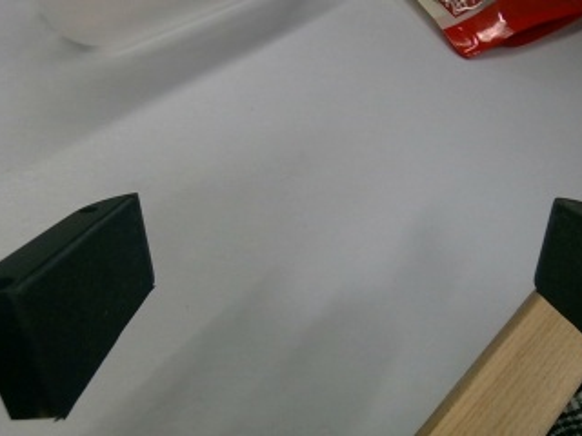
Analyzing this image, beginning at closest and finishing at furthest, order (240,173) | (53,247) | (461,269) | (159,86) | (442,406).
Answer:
(53,247) < (442,406) < (461,269) < (240,173) < (159,86)

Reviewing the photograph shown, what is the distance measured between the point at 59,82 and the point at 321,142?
0.12 metres

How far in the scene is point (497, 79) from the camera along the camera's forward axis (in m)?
0.19

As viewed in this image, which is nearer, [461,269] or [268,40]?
[461,269]

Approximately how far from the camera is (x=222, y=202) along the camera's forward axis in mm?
154

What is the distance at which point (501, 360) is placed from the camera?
120 mm

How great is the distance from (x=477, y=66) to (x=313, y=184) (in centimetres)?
11.3

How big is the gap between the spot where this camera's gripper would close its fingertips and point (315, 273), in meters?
0.03

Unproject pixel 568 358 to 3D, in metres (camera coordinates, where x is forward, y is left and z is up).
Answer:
(0.120, -0.089, -0.045)

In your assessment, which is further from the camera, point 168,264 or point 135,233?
point 168,264

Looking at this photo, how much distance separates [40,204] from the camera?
156mm

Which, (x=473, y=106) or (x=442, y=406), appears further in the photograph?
(x=473, y=106)

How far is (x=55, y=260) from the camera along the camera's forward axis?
6.3cm

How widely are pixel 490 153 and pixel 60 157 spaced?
0.590 ft

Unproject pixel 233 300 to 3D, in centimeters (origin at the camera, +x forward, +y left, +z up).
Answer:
(13.4, 1.9, -2.8)

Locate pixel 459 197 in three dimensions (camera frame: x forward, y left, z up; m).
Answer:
(0.154, -0.067, 0.008)

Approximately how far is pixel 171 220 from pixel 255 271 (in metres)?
0.04

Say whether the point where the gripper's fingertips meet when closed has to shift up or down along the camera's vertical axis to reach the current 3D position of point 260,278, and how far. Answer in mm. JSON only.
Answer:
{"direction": "down", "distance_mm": 19}

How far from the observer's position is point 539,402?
0.372 feet

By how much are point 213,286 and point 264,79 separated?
0.10 metres

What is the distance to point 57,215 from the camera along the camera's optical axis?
153 mm

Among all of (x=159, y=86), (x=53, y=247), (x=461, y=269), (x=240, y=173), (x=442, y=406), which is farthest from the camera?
(x=159, y=86)

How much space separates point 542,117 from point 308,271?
0.14 m

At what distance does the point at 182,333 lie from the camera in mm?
129

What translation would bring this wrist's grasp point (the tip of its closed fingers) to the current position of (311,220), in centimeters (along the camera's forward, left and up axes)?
(3.8, 0.9, 0.1)

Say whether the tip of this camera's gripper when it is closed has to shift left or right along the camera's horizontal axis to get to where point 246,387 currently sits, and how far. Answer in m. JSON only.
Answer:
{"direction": "left", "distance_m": 0.031}

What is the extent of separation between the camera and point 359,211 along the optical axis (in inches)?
5.93
